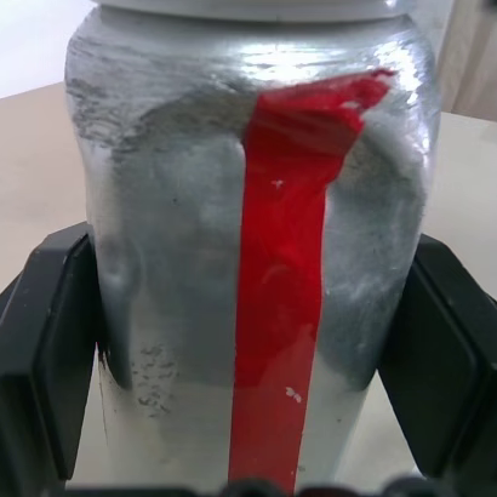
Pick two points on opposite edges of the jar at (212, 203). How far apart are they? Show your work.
Physical size ≈ 4.6 cm
Edges: (87, 203), (424, 203)
Size in pixels = 424 − 87 = 337 px
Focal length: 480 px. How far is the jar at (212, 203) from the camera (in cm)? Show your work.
Distance = focal length × physical size ÷ size in pixels = 480 × 4.6 ÷ 337 = 6.6 cm
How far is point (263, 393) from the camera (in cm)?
7.0
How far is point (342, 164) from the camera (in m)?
0.058
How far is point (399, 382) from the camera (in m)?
0.077
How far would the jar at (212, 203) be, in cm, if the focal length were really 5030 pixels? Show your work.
Distance = focal length × physical size ÷ size in pixels = 5030 × 4.6 ÷ 337 = 68.7 cm
